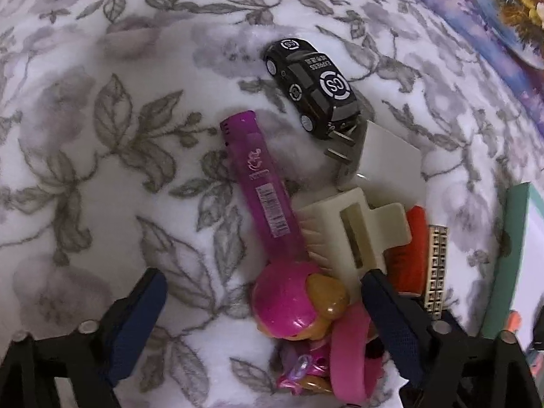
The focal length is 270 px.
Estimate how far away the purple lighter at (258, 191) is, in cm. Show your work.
Physical size ≈ 2.0 cm
Edges: (245, 197), (282, 182)
Size in pixels = √((282 − 245)² + (197 − 182)²) = 40 px
Depth = focal length × physical size ÷ size in pixels = 270 × 2.0 ÷ 40 = 13.5 cm
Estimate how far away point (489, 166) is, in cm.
19.0
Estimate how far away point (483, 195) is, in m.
0.180
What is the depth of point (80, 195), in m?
0.123
